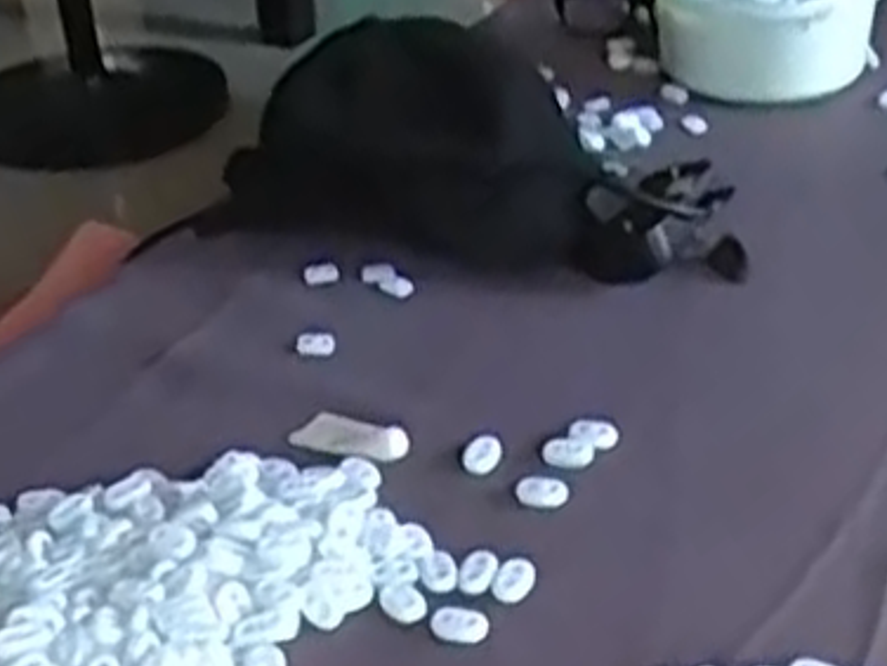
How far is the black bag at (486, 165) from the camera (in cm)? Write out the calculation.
Edge pixels: (231, 155), (747, 266)
True size ≈ 30.0 cm
Size in the image = √((747 - 231)² + (266 - 155)²) = 528 px
Focal length ≈ 1510 px
Distance from the camera = focal length × true size / size in the image = 1510 × 30.0 / 528 = 85.8 cm
